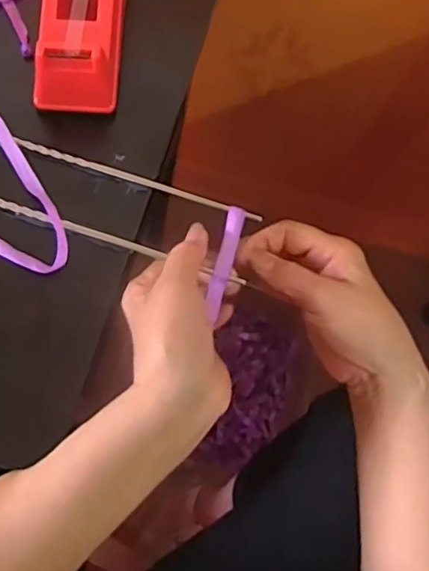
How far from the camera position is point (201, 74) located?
79.6cm

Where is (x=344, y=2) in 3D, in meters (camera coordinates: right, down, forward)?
(0.145, -0.319, 0.654)

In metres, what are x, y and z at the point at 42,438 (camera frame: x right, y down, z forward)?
(-0.107, 0.090, 0.377)

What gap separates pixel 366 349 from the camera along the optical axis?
411 mm

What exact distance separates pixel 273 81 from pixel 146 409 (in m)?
0.591

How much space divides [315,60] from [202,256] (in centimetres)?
48.2

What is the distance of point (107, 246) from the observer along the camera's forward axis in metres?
0.405

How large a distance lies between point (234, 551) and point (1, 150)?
16.91 inches

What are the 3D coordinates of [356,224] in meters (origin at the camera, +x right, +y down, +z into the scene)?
(0.227, -0.109, 1.031)

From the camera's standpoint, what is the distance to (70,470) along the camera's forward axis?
1.171 feet

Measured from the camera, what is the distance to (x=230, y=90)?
2.712 ft

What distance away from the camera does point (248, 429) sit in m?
1.052

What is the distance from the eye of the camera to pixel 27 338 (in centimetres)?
38.7

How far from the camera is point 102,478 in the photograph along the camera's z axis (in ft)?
1.169

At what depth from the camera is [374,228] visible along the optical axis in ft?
3.402

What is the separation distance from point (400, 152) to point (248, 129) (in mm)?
220
